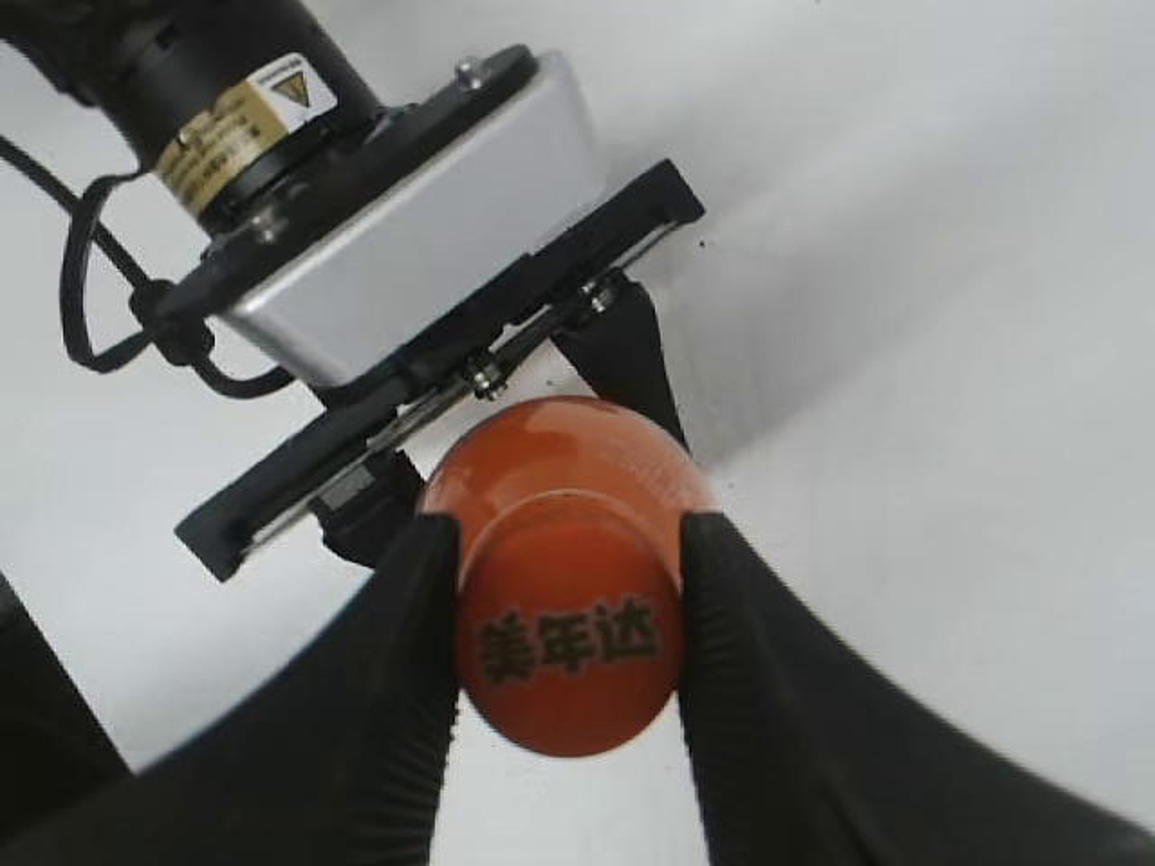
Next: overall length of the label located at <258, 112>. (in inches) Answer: It comes to about 1.8 in.
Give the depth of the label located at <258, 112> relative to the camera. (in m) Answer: Its depth is about 0.210 m.
